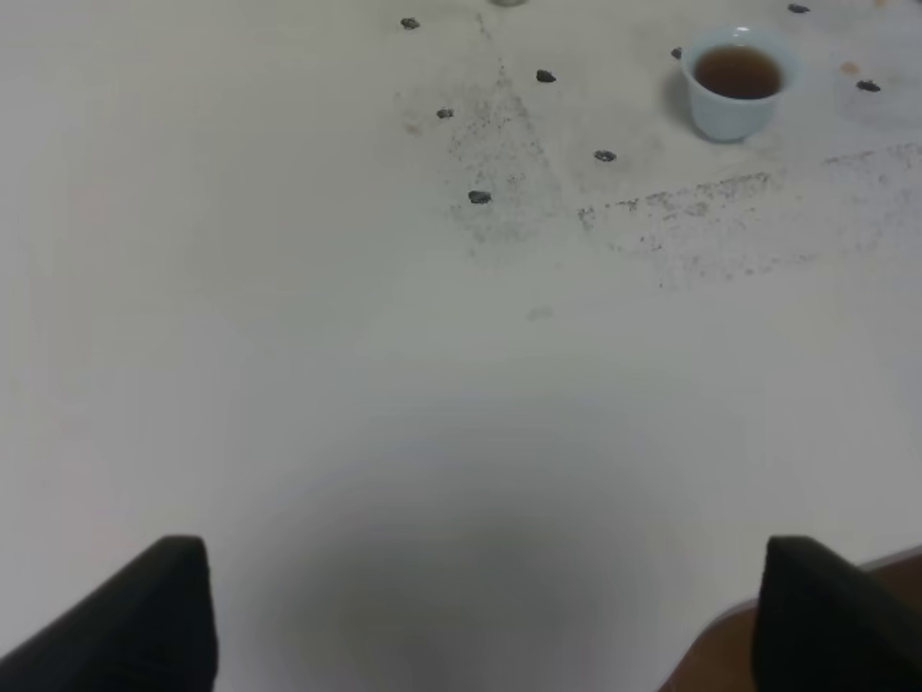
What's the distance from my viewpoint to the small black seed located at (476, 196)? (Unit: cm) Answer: 43.3
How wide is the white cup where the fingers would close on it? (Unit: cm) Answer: 5.0
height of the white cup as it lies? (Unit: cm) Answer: 3.6
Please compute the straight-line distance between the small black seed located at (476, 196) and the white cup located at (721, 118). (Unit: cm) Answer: 12.6
